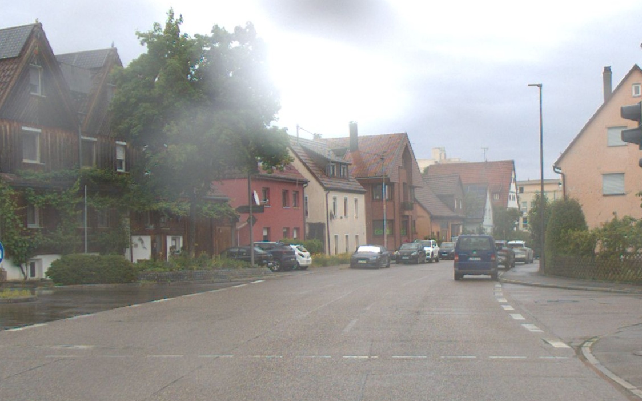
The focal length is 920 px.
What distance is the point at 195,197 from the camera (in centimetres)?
4078

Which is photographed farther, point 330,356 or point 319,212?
point 319,212

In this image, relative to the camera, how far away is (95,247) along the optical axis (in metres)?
41.1

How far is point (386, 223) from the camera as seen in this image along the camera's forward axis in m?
72.2

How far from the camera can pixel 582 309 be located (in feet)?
75.1

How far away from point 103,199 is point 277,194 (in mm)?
19470

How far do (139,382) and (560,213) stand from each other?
103 ft

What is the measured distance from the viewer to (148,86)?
38.4m

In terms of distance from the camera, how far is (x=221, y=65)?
130ft

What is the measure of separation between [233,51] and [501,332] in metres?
24.1

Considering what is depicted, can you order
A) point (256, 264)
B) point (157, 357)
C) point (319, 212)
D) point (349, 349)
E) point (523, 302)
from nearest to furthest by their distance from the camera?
point (157, 357)
point (349, 349)
point (523, 302)
point (256, 264)
point (319, 212)

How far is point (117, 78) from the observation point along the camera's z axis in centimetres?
3908

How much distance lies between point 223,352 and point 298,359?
1.26 m

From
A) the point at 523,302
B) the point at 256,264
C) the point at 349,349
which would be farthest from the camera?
the point at 256,264

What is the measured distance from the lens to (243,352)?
44.5ft

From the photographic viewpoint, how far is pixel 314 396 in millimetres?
9634

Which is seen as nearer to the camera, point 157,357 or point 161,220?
point 157,357

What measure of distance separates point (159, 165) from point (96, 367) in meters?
26.1

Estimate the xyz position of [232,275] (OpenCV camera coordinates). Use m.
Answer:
(-3.69, 3.02, 38.85)

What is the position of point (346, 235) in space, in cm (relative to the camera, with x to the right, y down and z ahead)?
(194, 255, 7073)

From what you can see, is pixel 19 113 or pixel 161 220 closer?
pixel 19 113

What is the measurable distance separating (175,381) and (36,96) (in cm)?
2971

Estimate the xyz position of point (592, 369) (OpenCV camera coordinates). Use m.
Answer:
(3.56, 2.11, 11.88)
